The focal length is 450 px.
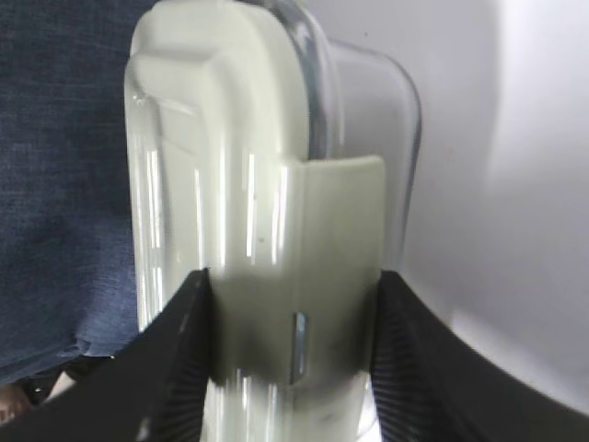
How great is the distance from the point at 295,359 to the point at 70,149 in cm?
12.9

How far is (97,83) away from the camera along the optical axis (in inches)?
6.77

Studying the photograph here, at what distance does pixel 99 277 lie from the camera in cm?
21.1

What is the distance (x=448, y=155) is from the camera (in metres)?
0.132

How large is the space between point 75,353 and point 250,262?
0.212m

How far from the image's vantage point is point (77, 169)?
17.7cm

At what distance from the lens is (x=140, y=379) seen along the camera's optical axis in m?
0.071

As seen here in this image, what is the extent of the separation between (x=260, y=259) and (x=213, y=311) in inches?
0.82

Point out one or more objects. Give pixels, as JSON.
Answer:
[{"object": "lunch box", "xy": [249, 184]}]

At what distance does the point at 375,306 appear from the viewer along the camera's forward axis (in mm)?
101

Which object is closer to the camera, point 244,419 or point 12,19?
point 244,419

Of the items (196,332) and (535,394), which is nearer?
(535,394)

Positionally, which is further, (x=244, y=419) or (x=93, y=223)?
(x=93, y=223)

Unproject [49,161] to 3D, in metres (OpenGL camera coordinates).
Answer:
(-0.093, 0.016, -0.171)

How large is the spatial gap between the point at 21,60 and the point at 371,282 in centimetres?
14.3

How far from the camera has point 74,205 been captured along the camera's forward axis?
182mm

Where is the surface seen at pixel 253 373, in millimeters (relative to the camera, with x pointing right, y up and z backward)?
(-9, -37, -99)

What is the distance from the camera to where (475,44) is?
12.0 centimetres
